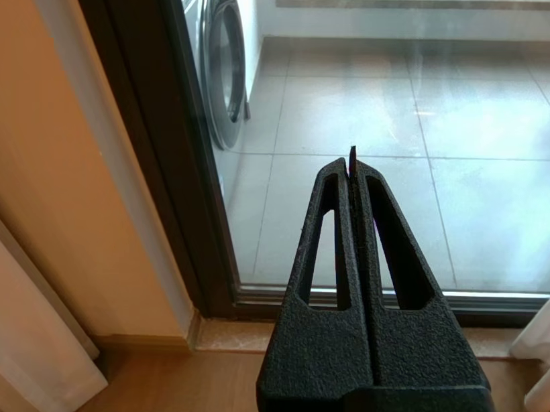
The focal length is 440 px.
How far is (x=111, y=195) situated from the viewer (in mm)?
726

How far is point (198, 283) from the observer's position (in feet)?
3.502

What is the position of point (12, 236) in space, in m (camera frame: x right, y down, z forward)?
(-0.474, 0.056, 0.824)

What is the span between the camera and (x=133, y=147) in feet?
2.404

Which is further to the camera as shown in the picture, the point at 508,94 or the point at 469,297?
the point at 469,297

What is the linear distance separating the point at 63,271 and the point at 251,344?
50.8 cm

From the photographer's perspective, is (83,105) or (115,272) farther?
(115,272)

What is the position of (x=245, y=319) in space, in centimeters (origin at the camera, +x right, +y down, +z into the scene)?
(-8.0, 31.6, 122.1)

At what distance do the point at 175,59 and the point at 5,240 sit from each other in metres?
0.460

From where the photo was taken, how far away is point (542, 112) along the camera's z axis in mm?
723

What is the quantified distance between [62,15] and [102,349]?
0.916 metres

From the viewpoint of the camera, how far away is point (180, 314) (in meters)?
1.061

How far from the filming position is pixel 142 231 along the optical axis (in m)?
0.817

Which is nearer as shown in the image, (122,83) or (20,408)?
(122,83)

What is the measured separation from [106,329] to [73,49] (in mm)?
756

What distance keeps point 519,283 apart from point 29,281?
43.44 inches

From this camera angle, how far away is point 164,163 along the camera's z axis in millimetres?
768

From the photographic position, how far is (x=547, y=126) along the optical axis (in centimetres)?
73.7

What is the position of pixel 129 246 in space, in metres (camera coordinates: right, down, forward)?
(-0.267, 0.075, 0.829)

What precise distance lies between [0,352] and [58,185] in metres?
0.361

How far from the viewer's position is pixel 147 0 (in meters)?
0.557
